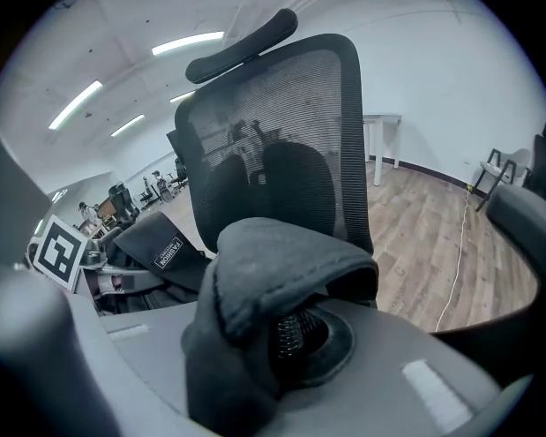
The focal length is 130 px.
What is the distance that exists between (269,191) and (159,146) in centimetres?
624.1

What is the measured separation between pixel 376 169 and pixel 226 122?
1561 mm

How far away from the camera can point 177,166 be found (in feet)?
13.32

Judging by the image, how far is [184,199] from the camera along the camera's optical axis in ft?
10.03

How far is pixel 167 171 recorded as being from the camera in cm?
435.5

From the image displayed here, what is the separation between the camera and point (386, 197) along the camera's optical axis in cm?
108.3

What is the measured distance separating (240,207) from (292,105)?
25.0cm

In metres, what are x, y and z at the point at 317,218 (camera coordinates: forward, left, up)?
(0.257, -0.087, 0.000)

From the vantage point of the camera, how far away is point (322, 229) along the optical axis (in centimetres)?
26.1

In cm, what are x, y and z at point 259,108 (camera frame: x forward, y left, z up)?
(24.1, 2.8, 24.0)

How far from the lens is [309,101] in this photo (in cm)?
20.8

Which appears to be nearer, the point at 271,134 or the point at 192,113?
the point at 271,134

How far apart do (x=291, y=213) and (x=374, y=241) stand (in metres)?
0.85

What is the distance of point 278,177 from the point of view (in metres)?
0.26

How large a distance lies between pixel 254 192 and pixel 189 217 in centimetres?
216.2

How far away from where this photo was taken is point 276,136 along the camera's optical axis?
0.799 feet

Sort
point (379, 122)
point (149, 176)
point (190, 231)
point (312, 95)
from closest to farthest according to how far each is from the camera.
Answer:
point (312, 95) → point (379, 122) → point (190, 231) → point (149, 176)

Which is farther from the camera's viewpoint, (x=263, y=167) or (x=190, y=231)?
(x=190, y=231)

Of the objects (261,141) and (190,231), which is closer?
(261,141)

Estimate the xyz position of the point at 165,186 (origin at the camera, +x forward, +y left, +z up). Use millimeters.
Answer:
(3332, 3257, 965)

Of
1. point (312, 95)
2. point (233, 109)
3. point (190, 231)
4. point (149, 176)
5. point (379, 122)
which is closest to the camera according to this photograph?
point (312, 95)

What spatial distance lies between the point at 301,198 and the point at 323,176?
59 millimetres

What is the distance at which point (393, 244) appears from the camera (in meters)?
0.71
